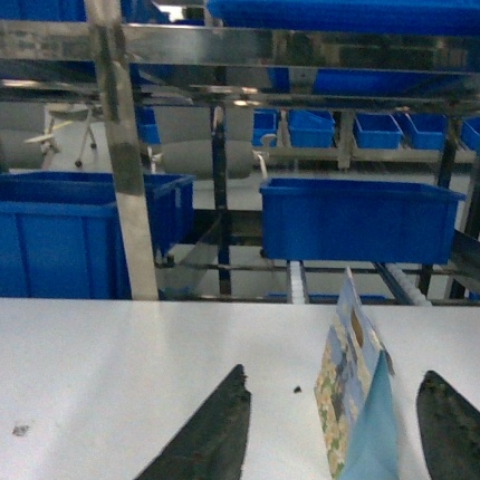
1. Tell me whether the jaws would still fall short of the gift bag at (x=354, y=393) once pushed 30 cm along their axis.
No.
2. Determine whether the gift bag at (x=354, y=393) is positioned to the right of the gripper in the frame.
Yes.
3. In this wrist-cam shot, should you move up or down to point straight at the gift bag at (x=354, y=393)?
Down.
